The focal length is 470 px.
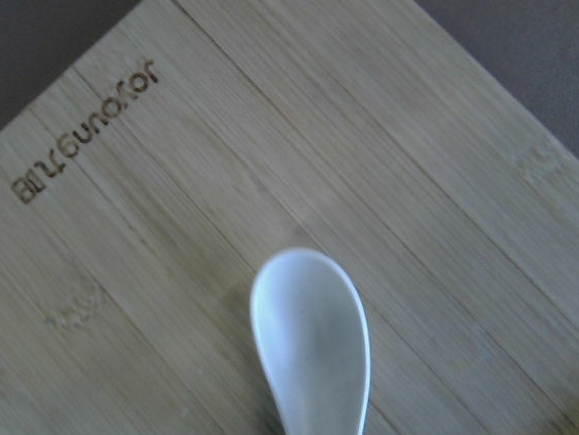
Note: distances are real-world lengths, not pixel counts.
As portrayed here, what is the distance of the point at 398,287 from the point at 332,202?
37 millimetres

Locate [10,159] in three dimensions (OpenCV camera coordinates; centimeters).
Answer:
(-10.5, -2.2, 17.7)

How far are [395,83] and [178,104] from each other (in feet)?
0.260

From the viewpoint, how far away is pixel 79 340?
168 mm

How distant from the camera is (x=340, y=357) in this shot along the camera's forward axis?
0.151 meters

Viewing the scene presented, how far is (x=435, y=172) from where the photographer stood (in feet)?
0.546

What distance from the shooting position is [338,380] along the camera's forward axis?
0.491 feet

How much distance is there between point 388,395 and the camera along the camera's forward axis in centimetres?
16.0

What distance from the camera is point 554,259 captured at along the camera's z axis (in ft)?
0.527

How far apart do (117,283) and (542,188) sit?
153 millimetres

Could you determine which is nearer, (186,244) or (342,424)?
(342,424)

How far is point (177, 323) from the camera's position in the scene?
0.547ft

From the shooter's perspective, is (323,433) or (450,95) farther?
(450,95)

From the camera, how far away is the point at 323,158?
16.9 cm

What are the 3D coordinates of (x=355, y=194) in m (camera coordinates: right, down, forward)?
(0.023, -0.008, 0.167)

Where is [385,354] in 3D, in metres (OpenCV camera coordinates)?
(0.033, 0.047, 0.161)

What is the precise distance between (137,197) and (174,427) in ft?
0.271

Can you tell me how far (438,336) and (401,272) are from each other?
24 millimetres

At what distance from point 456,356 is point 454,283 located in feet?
0.081

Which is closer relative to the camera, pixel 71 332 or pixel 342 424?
pixel 342 424

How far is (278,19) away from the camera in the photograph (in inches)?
6.92
